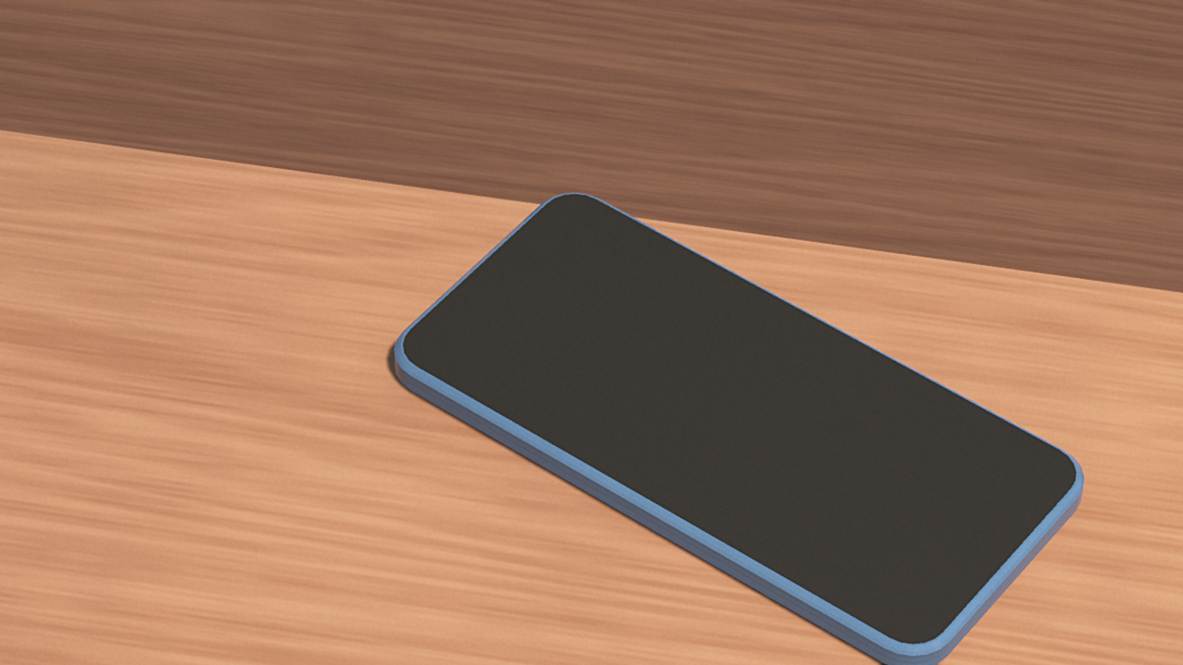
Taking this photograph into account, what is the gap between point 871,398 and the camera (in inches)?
36.58

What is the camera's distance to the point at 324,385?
939 millimetres

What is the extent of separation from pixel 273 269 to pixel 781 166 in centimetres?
108.0

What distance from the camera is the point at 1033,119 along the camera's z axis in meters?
2.06

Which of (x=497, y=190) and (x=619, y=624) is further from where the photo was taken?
(x=497, y=190)

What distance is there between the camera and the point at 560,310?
0.95m

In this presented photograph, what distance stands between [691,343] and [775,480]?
46mm

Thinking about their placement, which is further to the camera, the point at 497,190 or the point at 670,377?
the point at 497,190

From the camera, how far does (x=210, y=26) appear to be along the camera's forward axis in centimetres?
208.9

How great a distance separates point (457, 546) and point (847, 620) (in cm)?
9.0

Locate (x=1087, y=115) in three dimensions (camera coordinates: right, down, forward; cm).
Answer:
(25.2, -11.0, 206.0)

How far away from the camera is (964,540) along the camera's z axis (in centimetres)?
90.0

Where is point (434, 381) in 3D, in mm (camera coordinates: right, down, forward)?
(-36, 11, 930)

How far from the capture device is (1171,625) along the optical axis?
89.6 centimetres

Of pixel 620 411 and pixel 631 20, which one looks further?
pixel 631 20

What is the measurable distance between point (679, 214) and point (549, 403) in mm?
1082

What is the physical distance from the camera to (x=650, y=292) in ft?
3.12
